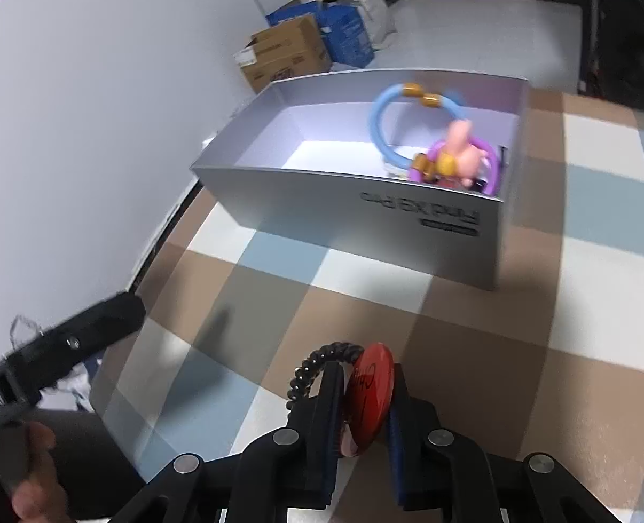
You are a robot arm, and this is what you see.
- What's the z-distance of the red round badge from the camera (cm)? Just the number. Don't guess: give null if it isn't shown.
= 9.0
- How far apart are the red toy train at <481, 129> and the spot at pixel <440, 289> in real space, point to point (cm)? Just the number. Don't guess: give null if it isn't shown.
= null
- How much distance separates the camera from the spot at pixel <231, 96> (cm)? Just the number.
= 105.9
